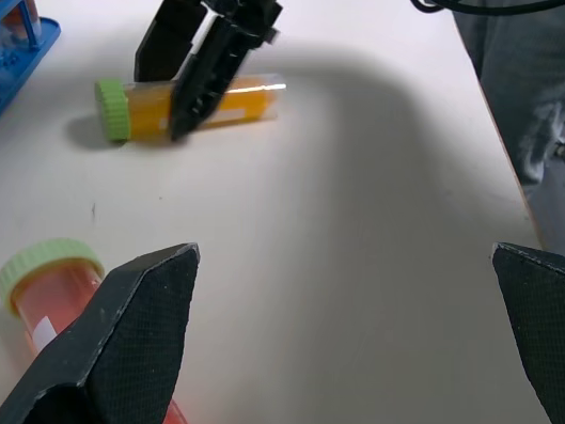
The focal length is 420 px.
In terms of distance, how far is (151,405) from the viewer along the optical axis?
73mm

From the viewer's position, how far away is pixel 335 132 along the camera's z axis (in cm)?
28.8

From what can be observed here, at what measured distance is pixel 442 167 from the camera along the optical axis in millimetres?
276

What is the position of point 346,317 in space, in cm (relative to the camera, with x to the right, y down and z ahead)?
(2.8, 4.6, 18.0)

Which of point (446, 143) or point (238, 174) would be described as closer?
point (238, 174)

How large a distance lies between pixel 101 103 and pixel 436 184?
0.666 ft

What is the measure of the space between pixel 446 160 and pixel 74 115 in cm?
24.2

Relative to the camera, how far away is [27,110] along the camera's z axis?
0.26 meters

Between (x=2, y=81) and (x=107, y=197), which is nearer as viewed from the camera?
(x=107, y=197)

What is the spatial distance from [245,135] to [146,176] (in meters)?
0.07

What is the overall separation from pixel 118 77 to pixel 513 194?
0.922 feet

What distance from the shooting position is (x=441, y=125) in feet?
1.04

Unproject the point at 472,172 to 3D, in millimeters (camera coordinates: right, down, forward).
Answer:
(128, -27, 276)

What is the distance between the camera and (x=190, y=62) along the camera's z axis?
0.781ft

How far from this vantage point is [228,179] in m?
0.24

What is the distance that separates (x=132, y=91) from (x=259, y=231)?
11.2 cm

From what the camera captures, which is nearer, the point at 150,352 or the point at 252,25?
the point at 150,352

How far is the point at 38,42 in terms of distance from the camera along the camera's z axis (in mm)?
314

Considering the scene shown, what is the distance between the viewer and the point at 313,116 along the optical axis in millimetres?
299

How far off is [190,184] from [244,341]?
3.88 inches

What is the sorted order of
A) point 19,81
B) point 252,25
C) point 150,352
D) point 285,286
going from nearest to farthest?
point 150,352 < point 285,286 < point 252,25 < point 19,81

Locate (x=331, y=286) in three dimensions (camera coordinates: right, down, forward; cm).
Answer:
(2.3, 3.4, 19.1)

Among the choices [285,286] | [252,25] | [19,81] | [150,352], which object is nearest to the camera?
[150,352]
